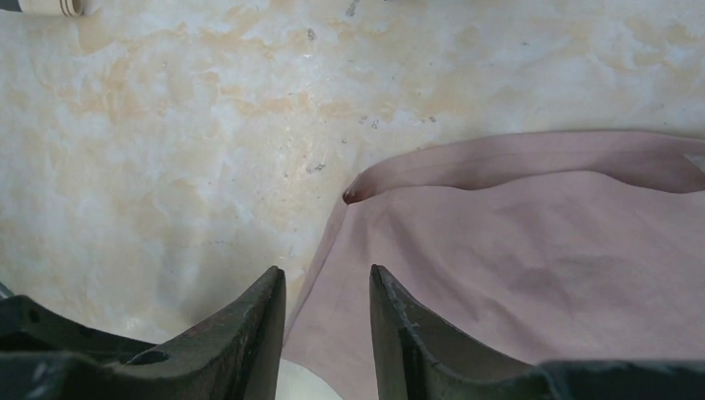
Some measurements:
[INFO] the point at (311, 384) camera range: 0.252 m.
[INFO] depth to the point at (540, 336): 0.198 m.
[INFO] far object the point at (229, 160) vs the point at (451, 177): The point at (229, 160).
